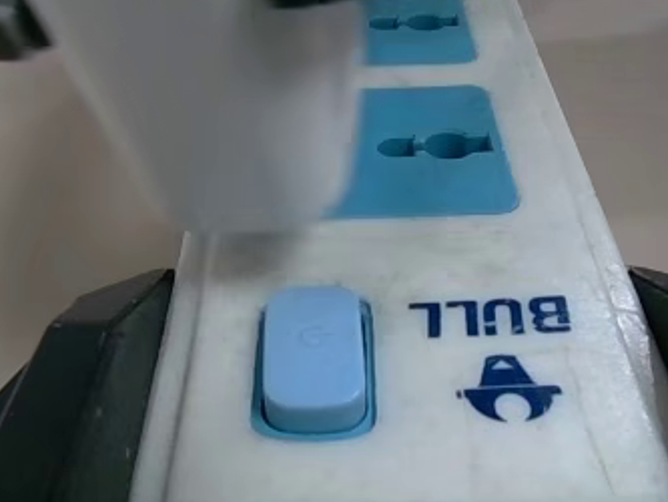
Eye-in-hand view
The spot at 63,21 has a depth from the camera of 6cm.
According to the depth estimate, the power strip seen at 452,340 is 9cm from the camera.
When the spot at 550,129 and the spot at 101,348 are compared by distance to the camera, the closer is the spot at 101,348.
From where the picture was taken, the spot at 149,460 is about 8cm away.
